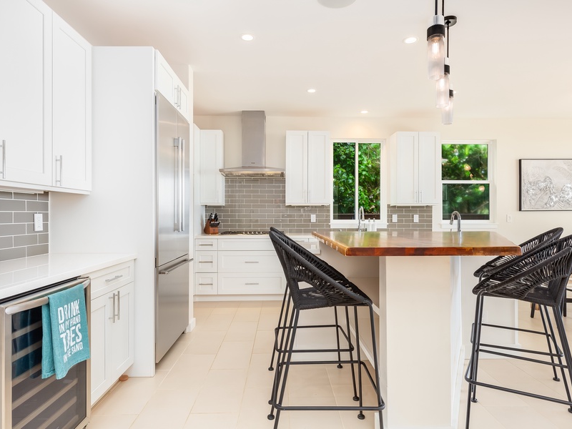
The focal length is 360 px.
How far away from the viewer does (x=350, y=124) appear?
5.66 m

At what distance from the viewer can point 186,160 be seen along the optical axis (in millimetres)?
3333

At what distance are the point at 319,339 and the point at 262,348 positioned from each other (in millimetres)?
622

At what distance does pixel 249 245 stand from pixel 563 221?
16.0 feet

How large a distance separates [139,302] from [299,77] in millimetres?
2777

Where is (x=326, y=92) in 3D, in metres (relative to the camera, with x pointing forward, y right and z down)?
(4.44, 0.49, -1.49)

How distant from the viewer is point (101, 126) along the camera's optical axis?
2.59 metres

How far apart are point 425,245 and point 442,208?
4.53 meters

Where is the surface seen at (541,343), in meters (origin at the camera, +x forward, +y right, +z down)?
(3.11, 2.20, 1.11)

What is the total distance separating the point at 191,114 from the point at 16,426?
9.63ft

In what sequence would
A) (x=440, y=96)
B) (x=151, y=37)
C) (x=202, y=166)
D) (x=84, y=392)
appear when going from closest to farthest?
1. (x=84, y=392)
2. (x=440, y=96)
3. (x=151, y=37)
4. (x=202, y=166)

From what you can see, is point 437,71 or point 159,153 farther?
point 159,153

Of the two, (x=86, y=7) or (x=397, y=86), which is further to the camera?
(x=397, y=86)

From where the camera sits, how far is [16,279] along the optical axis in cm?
155

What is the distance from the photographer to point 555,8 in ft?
8.36

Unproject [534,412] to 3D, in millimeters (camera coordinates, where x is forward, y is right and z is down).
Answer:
(2045, 1402, 1119)

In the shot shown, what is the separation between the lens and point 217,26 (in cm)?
287

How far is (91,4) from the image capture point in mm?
2547

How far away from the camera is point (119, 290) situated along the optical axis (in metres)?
2.33

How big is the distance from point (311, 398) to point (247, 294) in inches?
107

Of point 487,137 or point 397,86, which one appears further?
point 487,137

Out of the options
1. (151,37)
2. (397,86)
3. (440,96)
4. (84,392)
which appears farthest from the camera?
(397,86)

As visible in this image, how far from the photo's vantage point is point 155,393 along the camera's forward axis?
233 centimetres
